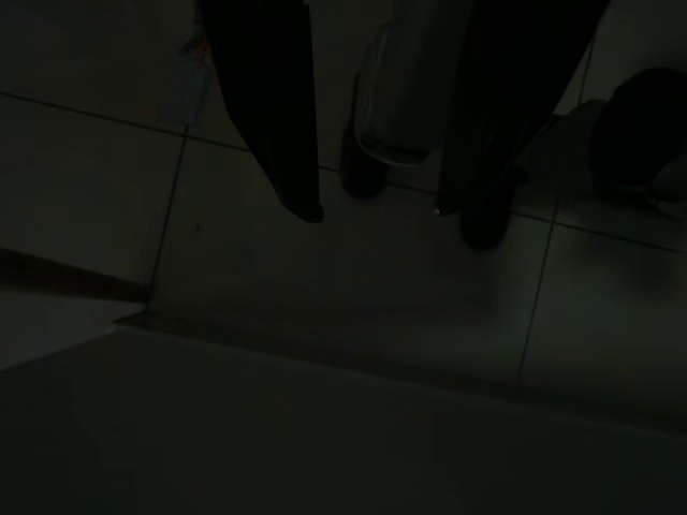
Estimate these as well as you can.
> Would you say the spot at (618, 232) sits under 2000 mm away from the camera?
yep
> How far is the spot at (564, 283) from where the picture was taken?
about 666 mm
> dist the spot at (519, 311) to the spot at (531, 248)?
about 101 mm
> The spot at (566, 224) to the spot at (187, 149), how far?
about 591 mm
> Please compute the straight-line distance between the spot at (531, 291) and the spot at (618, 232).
about 165 mm
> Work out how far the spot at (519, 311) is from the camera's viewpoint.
about 667 mm
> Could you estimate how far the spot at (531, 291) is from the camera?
about 665 mm
